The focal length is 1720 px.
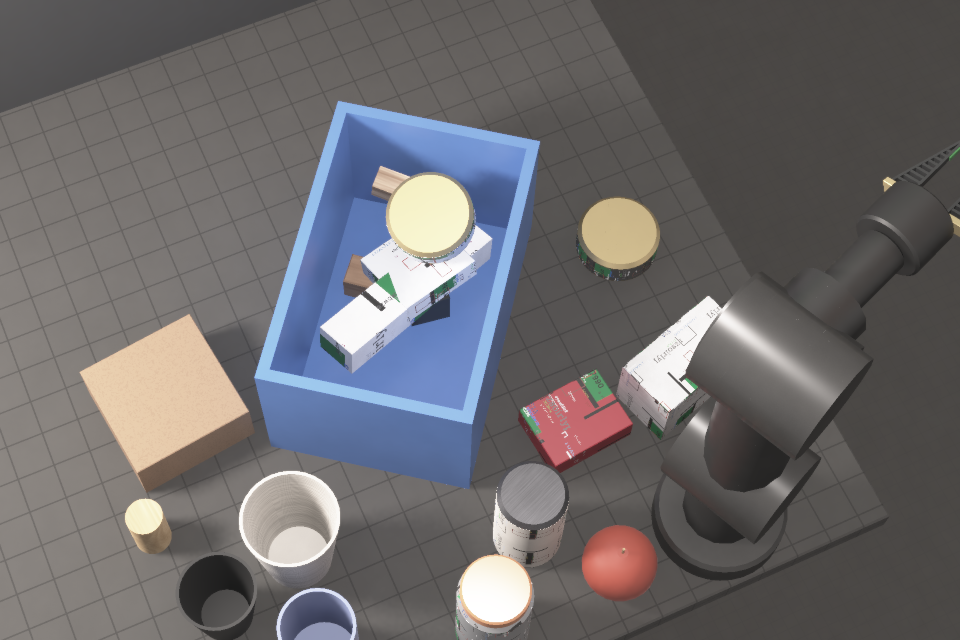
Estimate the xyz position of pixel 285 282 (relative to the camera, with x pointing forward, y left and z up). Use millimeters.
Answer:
(1586, 179, 35)

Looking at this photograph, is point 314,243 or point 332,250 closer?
point 314,243

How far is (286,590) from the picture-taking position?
1637mm

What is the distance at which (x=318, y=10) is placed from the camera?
1921mm

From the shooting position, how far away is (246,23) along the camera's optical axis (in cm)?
190.7

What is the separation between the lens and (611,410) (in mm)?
1691

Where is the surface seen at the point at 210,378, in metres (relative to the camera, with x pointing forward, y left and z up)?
(1.666, 0.260, -0.057)

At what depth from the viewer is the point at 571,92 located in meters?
1.882

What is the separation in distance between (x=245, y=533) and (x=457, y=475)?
0.221m

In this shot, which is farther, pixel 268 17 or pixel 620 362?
pixel 268 17

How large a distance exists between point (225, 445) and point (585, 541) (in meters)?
0.363

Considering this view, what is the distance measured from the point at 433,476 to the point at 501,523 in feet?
0.407

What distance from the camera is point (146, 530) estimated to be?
1597 mm

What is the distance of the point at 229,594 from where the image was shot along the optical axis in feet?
5.347

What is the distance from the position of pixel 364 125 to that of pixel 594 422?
0.367 metres

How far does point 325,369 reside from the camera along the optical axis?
1732mm

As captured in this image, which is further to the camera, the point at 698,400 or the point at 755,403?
the point at 698,400
